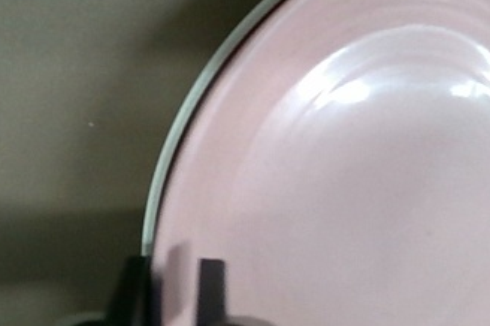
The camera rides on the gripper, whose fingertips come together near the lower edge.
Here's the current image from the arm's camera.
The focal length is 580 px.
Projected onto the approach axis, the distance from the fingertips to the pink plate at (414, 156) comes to 1.0 cm.
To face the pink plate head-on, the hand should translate 7.0 cm right and 4.3 cm up.
